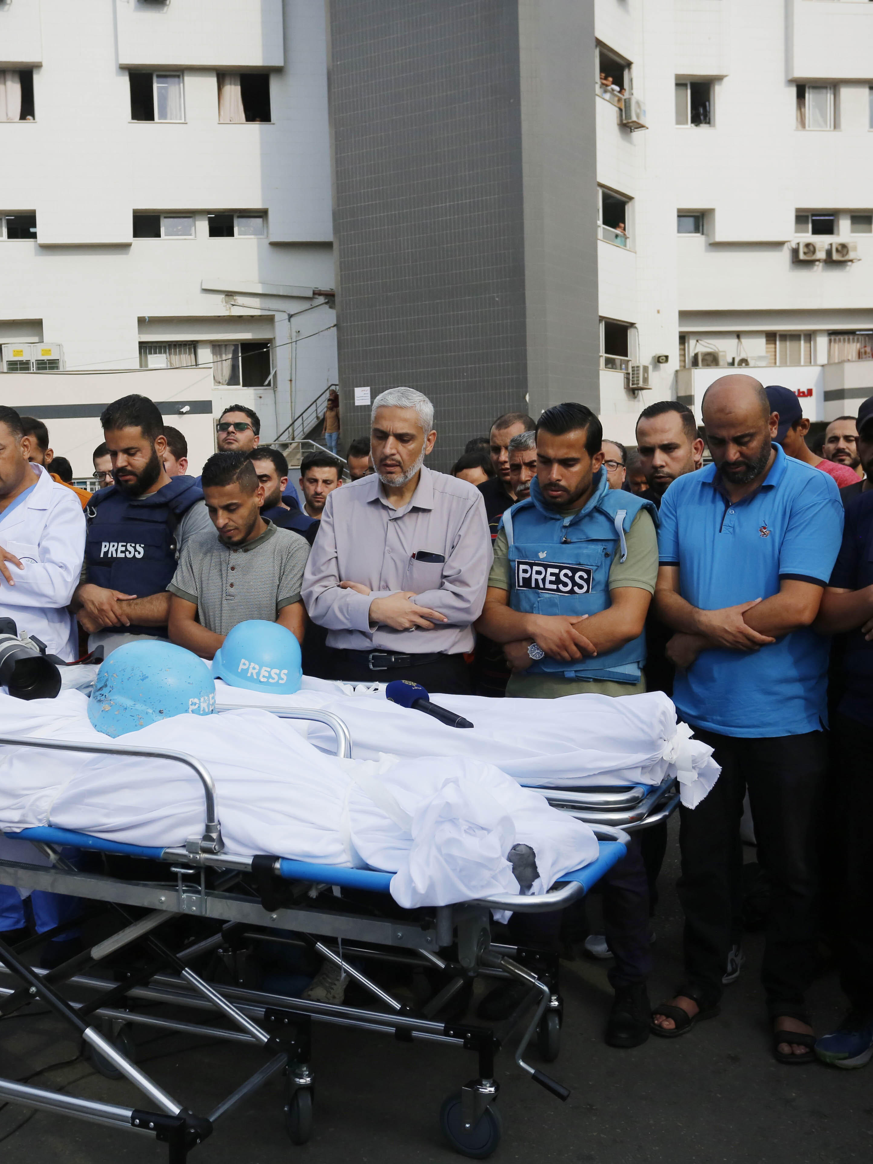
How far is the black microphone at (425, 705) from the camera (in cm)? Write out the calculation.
Edge pixels: (385, 687), (473, 724)
Actual size parallel to the image plane ≈ 29.9 cm
Apparent size = sqrt((473 - 385)^2 + (724 - 687)^2) = 95 px
Focal length ≈ 1080 px
Distance from the camera = focal length * actual size / apparent size = 1080 * 29.9 / 95 = 339.9 cm
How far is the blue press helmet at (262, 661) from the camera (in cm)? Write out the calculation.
Edge pixels: (213, 658), (301, 658)
Actual size parallel to the image plane ≈ 29.8 cm
Apparent size = 301 - 213 = 88 px
Distance from the camera = focal length * actual size / apparent size = 1080 * 29.8 / 88 = 365.7 cm
